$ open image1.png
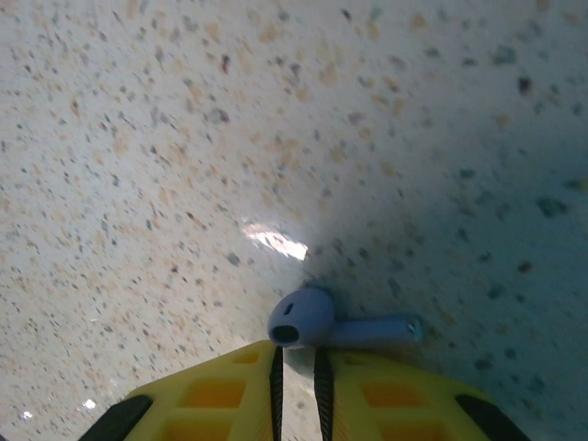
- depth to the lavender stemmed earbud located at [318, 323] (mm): 79
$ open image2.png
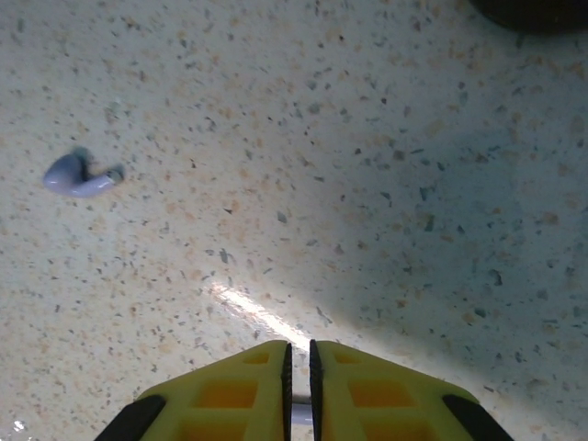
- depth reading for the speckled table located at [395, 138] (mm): 101
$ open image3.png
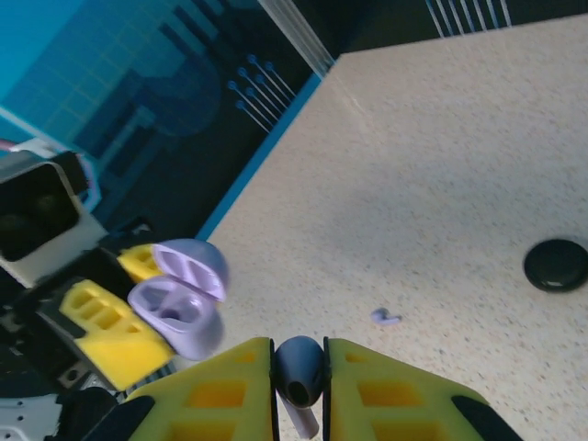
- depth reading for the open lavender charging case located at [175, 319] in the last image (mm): 153
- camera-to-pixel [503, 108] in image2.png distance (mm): 90
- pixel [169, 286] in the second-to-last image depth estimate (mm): 138
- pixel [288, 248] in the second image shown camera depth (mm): 117
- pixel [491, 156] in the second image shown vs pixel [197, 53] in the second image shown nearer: pixel [491, 156] in the second image shown
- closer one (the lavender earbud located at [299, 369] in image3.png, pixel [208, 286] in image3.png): lavender earbud located at [299, 369] in image3.png
